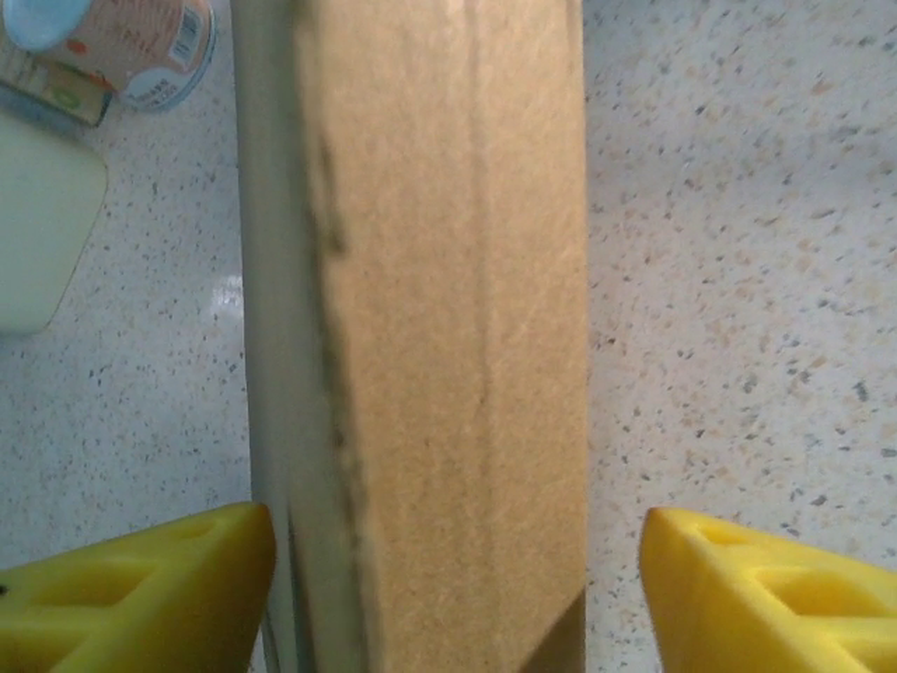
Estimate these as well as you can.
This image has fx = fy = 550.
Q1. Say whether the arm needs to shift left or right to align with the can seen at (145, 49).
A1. left

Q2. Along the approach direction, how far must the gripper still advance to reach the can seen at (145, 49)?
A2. 233 millimetres

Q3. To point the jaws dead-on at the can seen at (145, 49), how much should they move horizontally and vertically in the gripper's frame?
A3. 156 millimetres left, then 77 millimetres up

